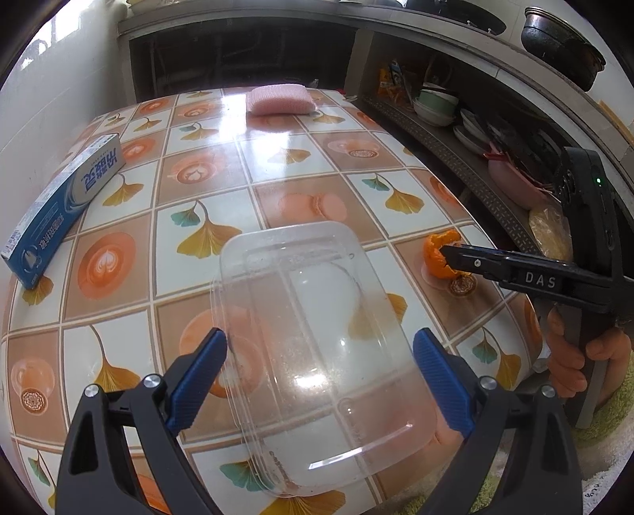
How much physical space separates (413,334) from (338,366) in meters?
0.060

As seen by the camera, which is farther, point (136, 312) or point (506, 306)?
point (506, 306)

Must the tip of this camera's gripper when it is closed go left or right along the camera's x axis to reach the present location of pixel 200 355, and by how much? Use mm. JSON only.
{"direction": "left", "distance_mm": 47}

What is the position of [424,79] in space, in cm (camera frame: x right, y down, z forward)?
(50.9, -88.5, 81.5)

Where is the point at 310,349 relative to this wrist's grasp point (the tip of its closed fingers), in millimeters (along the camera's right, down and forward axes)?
(-4, 17, 15)

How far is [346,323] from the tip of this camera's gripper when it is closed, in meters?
0.035

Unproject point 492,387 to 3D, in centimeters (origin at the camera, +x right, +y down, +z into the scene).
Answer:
(6.2, 4.2, 6.1)

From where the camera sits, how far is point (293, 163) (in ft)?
0.824

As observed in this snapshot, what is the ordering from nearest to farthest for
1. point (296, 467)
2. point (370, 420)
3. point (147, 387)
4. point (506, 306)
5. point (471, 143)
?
point (147, 387) → point (296, 467) → point (370, 420) → point (506, 306) → point (471, 143)

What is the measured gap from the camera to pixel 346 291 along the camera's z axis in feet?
0.566

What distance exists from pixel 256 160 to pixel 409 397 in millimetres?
265

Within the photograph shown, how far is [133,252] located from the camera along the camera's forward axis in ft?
0.529

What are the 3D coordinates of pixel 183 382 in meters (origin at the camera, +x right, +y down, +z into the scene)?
(-0.048, 0.041, 0.070)

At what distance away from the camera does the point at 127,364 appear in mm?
115

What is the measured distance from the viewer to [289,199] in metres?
0.218

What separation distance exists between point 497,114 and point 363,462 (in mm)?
1247

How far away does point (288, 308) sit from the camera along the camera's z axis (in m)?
0.160

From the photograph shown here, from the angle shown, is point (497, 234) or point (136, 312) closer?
point (136, 312)

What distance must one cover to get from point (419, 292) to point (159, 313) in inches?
7.63

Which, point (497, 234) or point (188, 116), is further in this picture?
point (497, 234)

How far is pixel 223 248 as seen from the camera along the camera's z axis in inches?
6.96

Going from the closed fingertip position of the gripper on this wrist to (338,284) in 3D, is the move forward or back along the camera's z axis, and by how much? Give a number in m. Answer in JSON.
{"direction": "forward", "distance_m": 0.044}

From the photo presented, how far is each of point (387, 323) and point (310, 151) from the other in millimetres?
217

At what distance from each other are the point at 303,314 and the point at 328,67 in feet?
4.945

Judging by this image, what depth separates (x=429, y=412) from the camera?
12.9cm

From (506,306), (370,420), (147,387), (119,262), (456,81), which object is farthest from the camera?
(456,81)

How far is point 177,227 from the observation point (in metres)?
0.182
